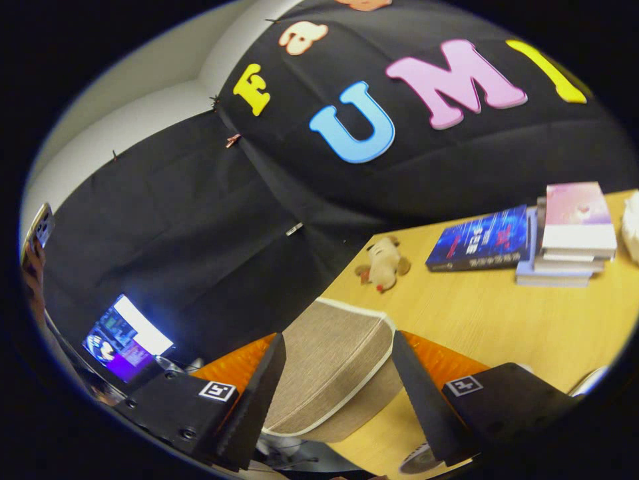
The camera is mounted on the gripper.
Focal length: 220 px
The vector from the wooden table at column 507, row 320 to the small plush toy at column 384, row 263 has a length of 400 millimetres.
The estimated depth of the dark blue book at column 480, row 240 from the camera is 415 millimetres.
Measured from the camera, the wooden table at column 507, row 320 is 247 millimetres away.
The camera sees the small plush toy at column 384, row 263 at a depth of 616 millimetres.
From the lens, the spot at pixel column 339, row 249 is about 1213 millimetres away.
In this image, the spot at pixel column 295, row 310 is behind the spot at pixel column 398, row 220 by roughly 177 millimetres.
